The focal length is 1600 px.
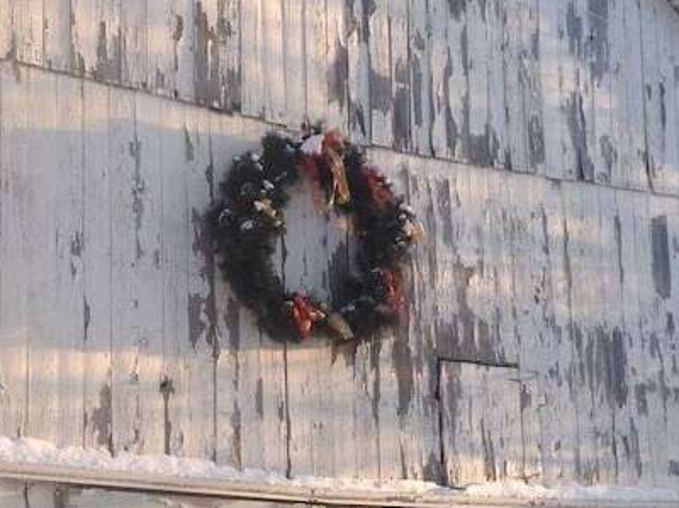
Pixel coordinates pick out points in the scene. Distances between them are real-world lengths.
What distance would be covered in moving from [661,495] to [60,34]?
5333mm

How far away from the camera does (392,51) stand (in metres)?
11.2

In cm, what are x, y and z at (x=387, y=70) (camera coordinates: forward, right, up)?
(1111, 34, 126)

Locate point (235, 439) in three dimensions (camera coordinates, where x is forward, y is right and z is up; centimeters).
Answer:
(979, -64, -114)

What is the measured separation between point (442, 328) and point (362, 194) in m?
1.10

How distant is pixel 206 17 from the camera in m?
10.4

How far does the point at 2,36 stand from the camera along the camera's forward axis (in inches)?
378

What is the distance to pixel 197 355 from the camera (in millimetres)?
9784

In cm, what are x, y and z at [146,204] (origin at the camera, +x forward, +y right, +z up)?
(984, -117, 30)

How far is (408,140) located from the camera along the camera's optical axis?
11.1 metres

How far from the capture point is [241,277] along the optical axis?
9.92 meters

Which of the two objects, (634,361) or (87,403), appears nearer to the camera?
(87,403)

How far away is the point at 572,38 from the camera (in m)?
12.1

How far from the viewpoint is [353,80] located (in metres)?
10.9

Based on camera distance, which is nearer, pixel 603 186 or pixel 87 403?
pixel 87 403

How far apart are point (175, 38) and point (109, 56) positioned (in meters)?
0.50

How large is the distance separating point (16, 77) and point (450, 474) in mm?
3780

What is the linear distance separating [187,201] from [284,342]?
3.52ft

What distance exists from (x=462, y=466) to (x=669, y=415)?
6.50ft

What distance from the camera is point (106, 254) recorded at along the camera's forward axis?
9.60 meters
